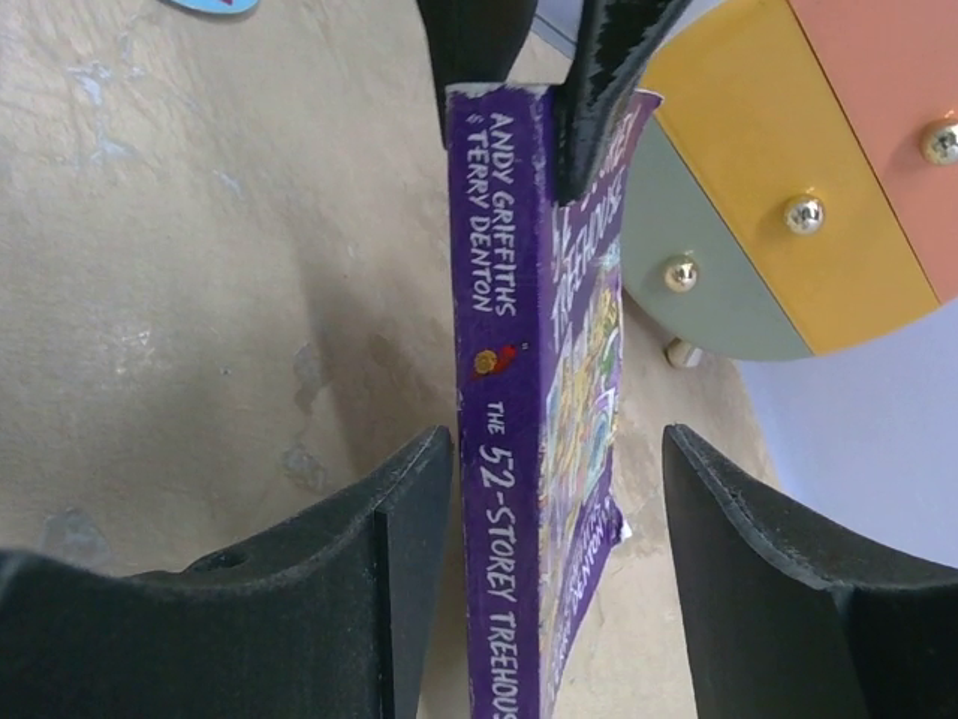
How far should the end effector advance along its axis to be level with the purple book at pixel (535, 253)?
1.6 centimeters
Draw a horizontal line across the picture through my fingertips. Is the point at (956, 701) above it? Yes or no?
No
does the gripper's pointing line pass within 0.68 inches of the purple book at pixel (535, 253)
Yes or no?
No
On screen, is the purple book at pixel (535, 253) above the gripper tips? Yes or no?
Yes
